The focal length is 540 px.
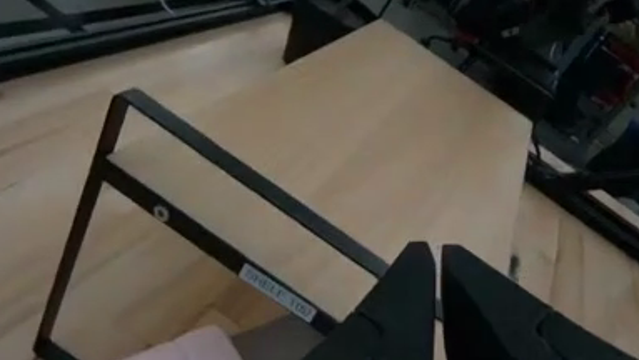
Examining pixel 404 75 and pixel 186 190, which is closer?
pixel 186 190

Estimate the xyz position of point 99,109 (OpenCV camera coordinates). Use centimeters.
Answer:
(-19.1, -6.2, 50.2)

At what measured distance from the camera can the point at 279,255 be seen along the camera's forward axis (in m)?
0.246

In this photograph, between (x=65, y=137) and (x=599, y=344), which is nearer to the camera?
(x=599, y=344)

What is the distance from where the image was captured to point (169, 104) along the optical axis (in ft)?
1.821

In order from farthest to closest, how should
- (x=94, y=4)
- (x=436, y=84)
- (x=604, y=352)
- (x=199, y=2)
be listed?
1. (x=199, y=2)
2. (x=94, y=4)
3. (x=436, y=84)
4. (x=604, y=352)

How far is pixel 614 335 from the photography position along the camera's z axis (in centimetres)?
60.8

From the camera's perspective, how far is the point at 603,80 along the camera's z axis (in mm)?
3185

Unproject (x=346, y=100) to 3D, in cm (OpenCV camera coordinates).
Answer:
(2.1, -5.9, 40.2)

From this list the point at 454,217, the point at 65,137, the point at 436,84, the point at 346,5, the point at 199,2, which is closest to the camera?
the point at 454,217

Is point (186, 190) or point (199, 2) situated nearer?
point (186, 190)

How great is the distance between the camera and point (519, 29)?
2.090 ft

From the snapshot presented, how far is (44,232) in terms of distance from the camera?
385 mm

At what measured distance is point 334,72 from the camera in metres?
0.429

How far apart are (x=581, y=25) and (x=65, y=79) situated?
54.2cm

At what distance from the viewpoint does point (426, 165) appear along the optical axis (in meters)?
0.389

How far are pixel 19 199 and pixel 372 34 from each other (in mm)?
334

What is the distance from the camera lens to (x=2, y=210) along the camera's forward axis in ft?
1.264

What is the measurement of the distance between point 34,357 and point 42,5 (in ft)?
7.611

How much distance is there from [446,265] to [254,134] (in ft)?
0.772

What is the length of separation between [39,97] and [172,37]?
20.3cm

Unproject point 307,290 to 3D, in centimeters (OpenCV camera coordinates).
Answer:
(-0.5, 4.9, 24.3)

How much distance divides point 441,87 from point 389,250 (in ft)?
0.895
